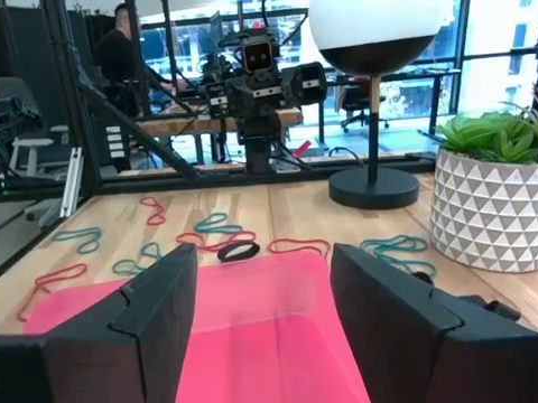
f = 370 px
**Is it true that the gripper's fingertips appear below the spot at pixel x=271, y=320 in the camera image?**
No.

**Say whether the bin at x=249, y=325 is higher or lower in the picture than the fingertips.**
The bin at x=249, y=325 is lower in the picture.

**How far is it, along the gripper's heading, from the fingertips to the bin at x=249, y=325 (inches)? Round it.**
Around 8 inches forward.

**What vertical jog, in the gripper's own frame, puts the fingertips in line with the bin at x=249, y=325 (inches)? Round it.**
The gripper should go 7 inches down.

